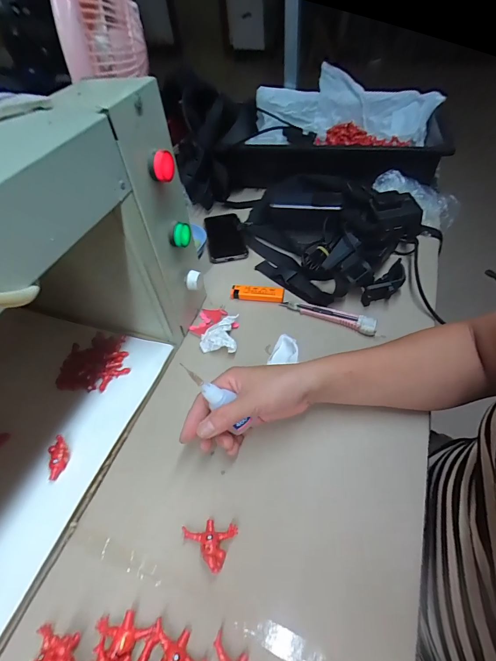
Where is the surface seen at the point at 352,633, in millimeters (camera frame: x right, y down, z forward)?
(84, 243, 264)

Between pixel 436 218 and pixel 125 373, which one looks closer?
pixel 125 373

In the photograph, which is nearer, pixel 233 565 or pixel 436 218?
pixel 233 565

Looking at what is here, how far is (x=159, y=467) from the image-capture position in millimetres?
353

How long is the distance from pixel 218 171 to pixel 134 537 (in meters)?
0.61

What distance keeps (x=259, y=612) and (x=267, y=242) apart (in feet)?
1.65

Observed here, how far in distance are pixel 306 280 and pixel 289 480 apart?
29.3cm

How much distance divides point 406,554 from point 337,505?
0.07m

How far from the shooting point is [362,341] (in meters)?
0.45

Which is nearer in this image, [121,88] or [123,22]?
[121,88]

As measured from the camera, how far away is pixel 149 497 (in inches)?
13.06

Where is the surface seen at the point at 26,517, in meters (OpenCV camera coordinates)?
(-0.211, 0.178, 0.313)

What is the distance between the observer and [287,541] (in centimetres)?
30.6

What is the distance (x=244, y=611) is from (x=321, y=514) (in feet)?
0.34

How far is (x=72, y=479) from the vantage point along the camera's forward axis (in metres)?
0.33

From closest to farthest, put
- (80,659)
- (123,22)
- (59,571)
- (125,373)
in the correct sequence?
(80,659) < (59,571) < (125,373) < (123,22)

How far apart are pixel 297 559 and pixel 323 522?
41 millimetres

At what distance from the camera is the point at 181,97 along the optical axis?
2.096 ft

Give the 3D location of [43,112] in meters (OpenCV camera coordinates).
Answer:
(-0.168, -0.180, 0.271)

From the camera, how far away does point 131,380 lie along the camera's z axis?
0.40m

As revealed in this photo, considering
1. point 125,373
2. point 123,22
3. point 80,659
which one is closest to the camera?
point 80,659

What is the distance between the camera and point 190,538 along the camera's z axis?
0.30 m

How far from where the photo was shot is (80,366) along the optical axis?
0.41 m
